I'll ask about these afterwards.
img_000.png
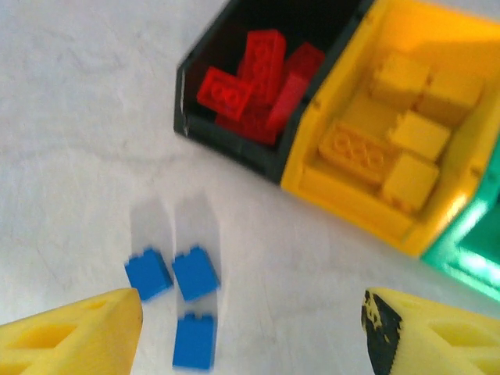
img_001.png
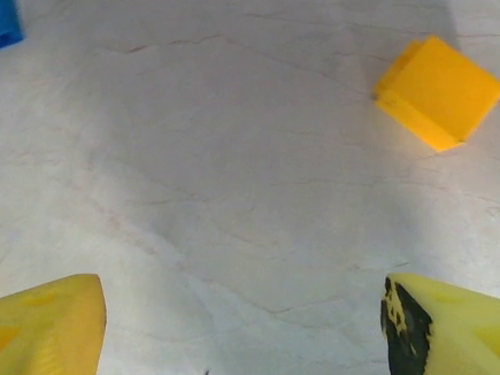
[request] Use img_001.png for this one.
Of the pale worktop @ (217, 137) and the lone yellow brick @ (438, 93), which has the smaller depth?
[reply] Closer: the lone yellow brick
